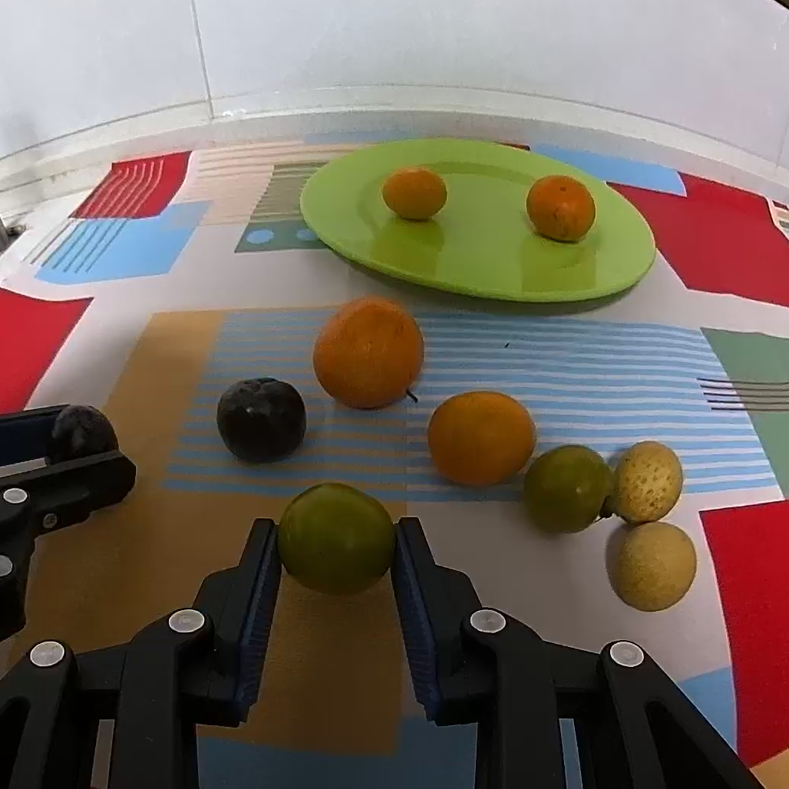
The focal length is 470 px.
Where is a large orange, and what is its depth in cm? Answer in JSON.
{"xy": [368, 350], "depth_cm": 15.6}
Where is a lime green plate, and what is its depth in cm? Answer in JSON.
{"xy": [480, 245], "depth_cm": 24.6}
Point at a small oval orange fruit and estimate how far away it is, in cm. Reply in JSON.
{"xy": [560, 208], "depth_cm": 22.6}
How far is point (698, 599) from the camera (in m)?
0.11
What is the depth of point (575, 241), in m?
0.24
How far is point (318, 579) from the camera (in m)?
0.11
